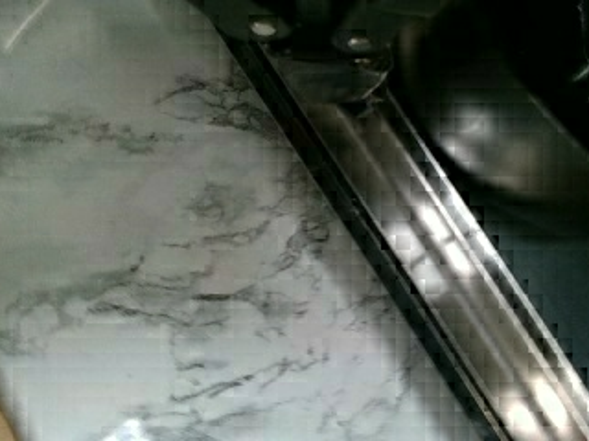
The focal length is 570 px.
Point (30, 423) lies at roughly 16.4 cm from the camera.
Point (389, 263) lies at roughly 18.7 cm from the camera.
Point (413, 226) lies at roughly 18.9 cm from the camera.
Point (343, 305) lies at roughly 21.5 cm from the camera.
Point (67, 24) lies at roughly 20.5 cm from the camera.
